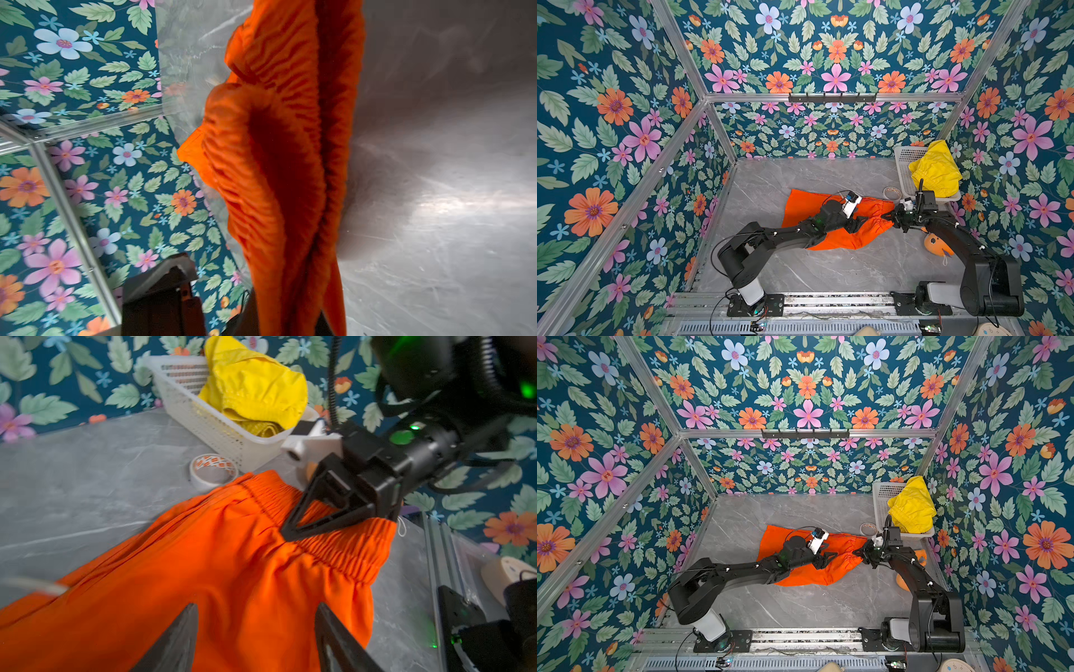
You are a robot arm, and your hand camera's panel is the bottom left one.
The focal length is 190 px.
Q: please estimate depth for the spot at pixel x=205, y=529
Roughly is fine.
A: 202mm.
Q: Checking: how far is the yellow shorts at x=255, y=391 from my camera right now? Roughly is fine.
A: 429mm.
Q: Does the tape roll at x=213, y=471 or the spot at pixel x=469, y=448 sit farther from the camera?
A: The tape roll at x=213, y=471.
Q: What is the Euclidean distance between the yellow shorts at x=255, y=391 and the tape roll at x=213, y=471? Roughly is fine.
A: 202mm.
